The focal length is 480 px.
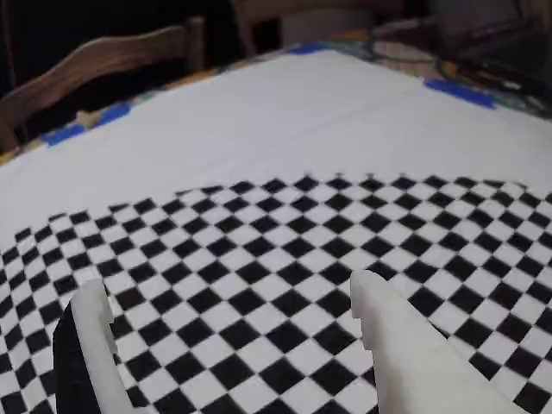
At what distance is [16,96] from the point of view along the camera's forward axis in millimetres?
613

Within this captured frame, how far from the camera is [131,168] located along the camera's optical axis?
472 millimetres

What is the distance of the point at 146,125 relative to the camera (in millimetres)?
569

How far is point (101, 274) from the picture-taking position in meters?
0.333

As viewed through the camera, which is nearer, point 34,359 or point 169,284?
point 34,359

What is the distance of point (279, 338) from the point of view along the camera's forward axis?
0.905 ft

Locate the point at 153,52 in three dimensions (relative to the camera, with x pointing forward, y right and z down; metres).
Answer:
(0.718, -0.263, -0.255)

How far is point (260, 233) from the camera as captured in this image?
36.7 cm

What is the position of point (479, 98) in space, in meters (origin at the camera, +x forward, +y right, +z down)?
(0.580, 0.226, -0.140)

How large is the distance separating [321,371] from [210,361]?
0.066 meters

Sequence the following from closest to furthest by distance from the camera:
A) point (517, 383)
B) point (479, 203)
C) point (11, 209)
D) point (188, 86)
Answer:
point (517, 383) < point (479, 203) < point (11, 209) < point (188, 86)

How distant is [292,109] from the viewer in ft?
1.866

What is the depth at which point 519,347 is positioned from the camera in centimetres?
25.2

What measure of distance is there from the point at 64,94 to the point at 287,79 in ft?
1.253

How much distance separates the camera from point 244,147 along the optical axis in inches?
19.50

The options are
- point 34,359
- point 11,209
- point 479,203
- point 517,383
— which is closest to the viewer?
point 517,383

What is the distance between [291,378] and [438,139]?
1.052 ft

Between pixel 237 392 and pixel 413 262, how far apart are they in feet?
0.507

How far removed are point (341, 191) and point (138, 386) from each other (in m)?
0.242

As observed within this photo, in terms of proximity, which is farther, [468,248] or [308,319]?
[468,248]

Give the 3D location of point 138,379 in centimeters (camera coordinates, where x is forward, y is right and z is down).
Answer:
(25.0, -10.3, 10.5)

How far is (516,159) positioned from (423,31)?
0.554 metres

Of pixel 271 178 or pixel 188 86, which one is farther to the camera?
pixel 188 86
